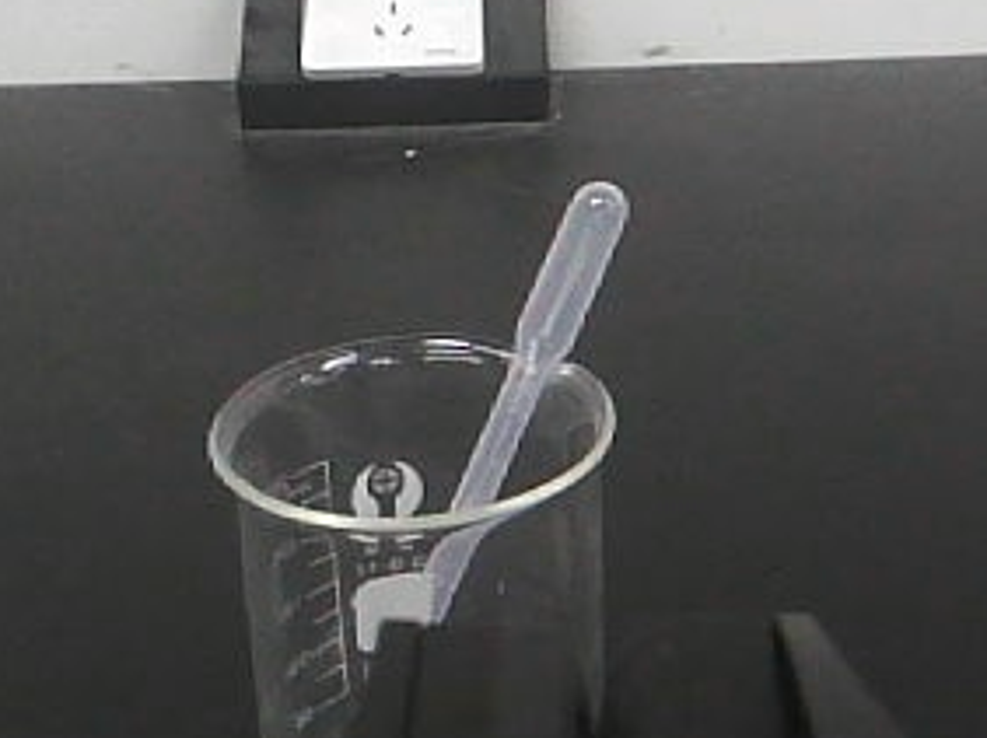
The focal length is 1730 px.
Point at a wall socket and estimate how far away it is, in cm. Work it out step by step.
Pixel: (397, 1)
Edge pixels: (307, 9), (482, 3)
Span in the image = √((482 − 307)² + (9 − 3)²) = 175 px
Physical span ≈ 8.3 cm
Depth = focal length × physical span / span in the image = 1730 × 8.3 / 175 = 82.1 cm
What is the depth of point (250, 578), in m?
0.319
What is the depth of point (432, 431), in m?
0.361
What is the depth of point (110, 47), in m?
0.874
